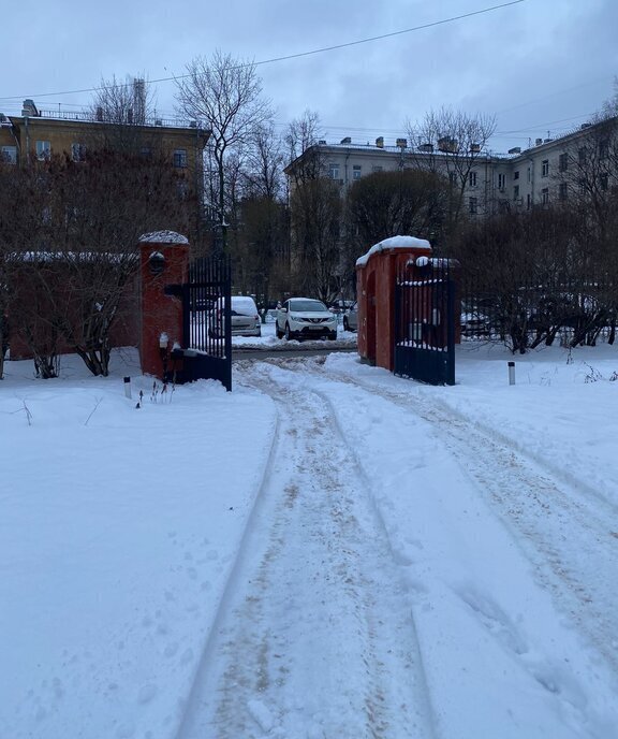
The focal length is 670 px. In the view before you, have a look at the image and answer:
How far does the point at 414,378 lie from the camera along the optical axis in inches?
500

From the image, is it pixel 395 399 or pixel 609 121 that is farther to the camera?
pixel 609 121

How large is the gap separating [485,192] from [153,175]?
163ft

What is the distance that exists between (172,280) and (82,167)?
2.36 metres

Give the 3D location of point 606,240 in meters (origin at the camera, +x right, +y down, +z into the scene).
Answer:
(6.73, -2.92, 15.04)

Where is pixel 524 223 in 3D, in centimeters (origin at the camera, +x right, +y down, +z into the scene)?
(501, -339, 1551)

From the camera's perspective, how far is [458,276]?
16078mm

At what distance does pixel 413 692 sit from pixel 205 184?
3732 centimetres

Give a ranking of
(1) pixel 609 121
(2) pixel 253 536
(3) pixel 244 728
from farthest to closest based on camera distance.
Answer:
1. (1) pixel 609 121
2. (2) pixel 253 536
3. (3) pixel 244 728

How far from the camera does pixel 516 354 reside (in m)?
15.8

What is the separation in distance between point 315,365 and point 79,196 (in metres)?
7.69

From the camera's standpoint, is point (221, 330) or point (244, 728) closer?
point (244, 728)

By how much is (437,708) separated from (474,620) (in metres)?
0.79

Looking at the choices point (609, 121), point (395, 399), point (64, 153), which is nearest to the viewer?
point (395, 399)

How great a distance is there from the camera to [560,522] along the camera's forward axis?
4.88 meters

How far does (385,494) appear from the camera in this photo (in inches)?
221

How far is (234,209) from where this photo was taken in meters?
41.9

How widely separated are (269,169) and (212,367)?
37.5 m

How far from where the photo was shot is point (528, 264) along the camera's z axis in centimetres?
1468

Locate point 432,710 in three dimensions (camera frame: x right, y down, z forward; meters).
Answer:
(0.52, 1.43, 2.79)

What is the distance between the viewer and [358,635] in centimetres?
341

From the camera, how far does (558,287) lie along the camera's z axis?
48.9 ft

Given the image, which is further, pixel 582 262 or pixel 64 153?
pixel 582 262
